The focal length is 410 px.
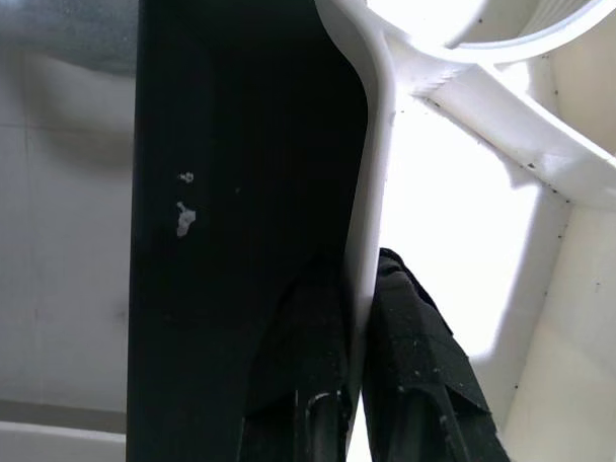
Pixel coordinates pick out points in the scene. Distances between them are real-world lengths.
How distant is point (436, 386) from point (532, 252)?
0.118m

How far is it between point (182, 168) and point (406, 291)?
7.6cm

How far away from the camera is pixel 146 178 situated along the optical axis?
0.121m

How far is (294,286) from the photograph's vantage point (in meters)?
0.079

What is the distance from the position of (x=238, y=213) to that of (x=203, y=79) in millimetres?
39

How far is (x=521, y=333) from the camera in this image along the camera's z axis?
164mm

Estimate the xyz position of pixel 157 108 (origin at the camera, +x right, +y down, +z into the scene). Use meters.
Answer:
(-0.043, -0.035, 0.117)

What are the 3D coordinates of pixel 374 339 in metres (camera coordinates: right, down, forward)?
(0.012, 0.019, 0.072)

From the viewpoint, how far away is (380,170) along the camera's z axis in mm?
72

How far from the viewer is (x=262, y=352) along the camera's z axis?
68mm

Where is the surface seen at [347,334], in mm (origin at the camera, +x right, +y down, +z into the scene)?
(7, 20, 78)

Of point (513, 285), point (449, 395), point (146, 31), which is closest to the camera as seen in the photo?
point (449, 395)

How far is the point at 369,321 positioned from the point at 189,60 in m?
0.087

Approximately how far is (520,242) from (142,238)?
0.435 feet

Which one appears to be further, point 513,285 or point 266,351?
point 513,285

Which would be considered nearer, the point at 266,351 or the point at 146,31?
the point at 266,351

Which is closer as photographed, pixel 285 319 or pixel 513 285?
pixel 285 319

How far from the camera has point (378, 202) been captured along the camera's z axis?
0.240ft

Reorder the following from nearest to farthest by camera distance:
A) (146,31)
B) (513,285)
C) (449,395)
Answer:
(449,395) → (146,31) → (513,285)

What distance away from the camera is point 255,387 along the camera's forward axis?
0.064 metres

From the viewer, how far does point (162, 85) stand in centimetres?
11.6

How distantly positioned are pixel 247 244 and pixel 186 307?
0.027m

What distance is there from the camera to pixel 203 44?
4.43 inches
